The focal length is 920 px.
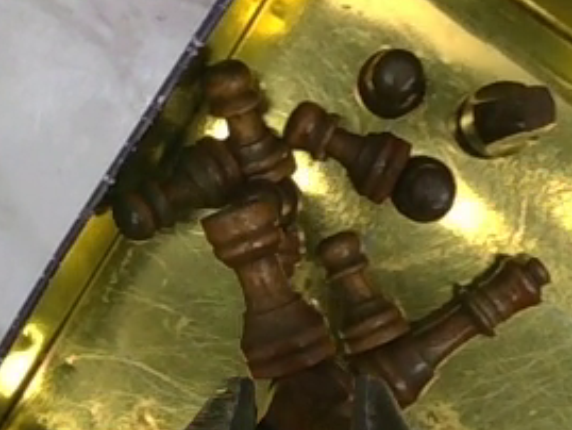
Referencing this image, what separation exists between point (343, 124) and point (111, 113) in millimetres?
56

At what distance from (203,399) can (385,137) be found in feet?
0.257

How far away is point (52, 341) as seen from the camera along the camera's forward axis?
8.90 inches

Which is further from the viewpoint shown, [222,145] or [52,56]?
[52,56]

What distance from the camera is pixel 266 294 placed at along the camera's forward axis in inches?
7.77

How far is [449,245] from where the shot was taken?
0.727 feet

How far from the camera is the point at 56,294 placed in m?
0.205

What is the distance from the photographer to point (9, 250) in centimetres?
23.0

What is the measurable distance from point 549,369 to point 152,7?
13.0 cm

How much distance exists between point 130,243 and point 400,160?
0.068 meters

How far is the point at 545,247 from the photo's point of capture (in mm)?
220

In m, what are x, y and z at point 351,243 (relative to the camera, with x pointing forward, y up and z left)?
(0.215, -0.007, -0.016)

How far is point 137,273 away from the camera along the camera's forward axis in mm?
226

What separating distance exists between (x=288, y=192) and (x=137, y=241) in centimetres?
4.1

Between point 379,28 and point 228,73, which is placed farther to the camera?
point 379,28

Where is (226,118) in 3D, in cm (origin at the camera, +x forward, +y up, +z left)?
(20.1, 2.0, 1.2)

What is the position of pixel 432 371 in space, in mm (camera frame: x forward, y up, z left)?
(211, -36, -34)

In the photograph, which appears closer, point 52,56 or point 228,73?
point 228,73

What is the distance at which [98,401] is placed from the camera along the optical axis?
0.750 ft

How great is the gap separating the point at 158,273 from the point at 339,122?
5.7 cm

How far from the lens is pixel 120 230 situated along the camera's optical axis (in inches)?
8.21
